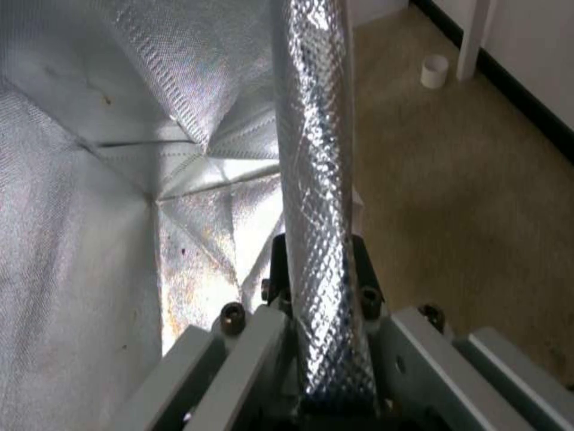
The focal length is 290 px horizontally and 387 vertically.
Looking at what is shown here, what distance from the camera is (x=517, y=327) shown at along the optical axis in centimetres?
59.8

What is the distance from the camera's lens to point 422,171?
32.84 inches

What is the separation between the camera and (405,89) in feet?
3.311

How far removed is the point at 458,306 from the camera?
639 millimetres

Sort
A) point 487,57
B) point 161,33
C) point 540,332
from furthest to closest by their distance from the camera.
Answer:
point 487,57 → point 540,332 → point 161,33

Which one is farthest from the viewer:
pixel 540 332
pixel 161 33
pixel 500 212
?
pixel 500 212

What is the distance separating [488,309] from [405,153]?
15.63 inches

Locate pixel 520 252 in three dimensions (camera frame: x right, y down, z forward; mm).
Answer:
(548, 62, 672)

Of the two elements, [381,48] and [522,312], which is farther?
[381,48]

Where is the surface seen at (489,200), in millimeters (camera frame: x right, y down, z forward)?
(529, -34, 750)

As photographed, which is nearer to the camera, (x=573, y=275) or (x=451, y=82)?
(x=573, y=275)

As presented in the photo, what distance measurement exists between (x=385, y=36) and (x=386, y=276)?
833 millimetres

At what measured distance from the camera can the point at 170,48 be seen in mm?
134

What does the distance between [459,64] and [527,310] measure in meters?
0.650

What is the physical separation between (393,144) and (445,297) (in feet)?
1.308

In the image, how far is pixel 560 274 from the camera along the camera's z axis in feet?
2.079

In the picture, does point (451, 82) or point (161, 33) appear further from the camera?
point (451, 82)

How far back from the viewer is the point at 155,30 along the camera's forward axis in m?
0.129

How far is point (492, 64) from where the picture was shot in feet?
3.031

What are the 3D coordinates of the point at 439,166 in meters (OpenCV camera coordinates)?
(0.440, -0.112, 0.831)

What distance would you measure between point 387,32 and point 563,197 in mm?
766

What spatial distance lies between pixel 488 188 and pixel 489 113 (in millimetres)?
234

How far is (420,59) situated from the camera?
106.9cm
